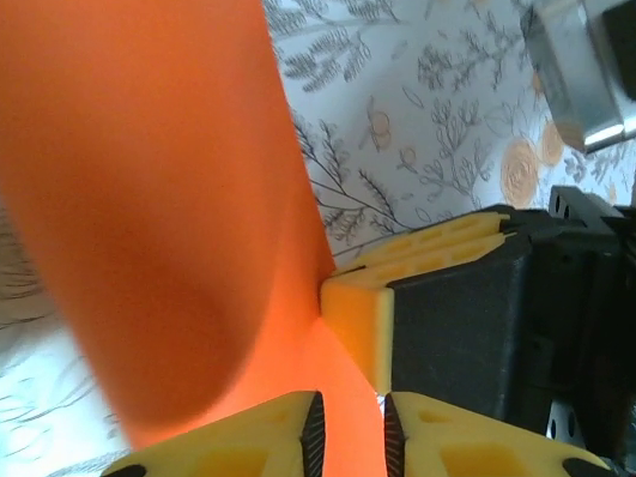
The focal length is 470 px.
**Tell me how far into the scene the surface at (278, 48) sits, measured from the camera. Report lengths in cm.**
14.3 cm.

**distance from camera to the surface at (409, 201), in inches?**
7.4 in.

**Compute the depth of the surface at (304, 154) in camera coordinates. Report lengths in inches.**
6.0 in.

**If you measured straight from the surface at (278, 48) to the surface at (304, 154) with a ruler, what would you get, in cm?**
3.3 cm.

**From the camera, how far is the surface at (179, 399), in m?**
0.131 m.

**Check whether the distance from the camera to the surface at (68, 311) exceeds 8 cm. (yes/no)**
Yes.

